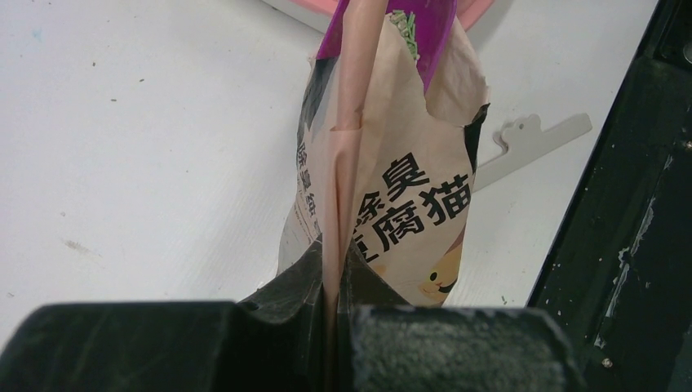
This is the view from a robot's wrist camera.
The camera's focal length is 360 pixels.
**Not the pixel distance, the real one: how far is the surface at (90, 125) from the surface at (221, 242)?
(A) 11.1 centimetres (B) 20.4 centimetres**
B

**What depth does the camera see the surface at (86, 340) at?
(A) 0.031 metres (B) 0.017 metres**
A

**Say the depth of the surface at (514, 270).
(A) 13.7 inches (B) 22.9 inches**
A

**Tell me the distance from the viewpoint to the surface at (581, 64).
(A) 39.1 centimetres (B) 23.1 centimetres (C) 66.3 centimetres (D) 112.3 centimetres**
A

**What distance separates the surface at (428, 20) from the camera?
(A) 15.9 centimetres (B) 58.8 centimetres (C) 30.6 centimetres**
A

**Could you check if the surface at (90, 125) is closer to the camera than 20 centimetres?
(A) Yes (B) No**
B

